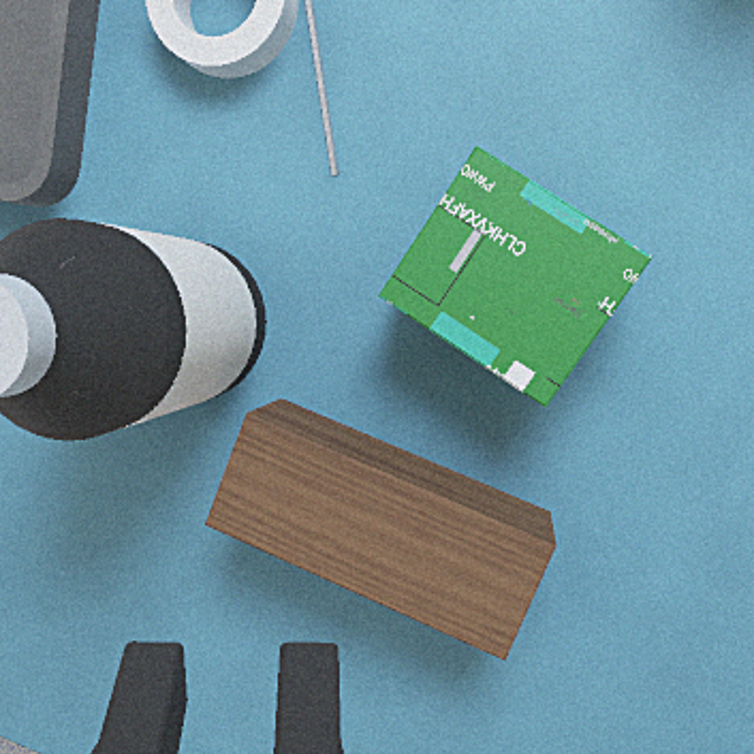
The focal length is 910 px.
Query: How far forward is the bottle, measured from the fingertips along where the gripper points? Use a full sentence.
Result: For the fingertips to be even with the bottle, the arm must advance 14.6 centimeters.
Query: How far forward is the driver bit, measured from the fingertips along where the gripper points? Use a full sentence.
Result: For the fingertips to be even with the driver bit, the arm must advance 27.8 centimeters.
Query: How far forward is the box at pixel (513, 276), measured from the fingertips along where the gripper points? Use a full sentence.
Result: For the fingertips to be even with the box at pixel (513, 276), the arm must advance 19.8 centimeters.
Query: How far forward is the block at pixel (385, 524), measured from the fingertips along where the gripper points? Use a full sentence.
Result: For the fingertips to be even with the block at pixel (385, 524), the arm must advance 17.9 centimeters.
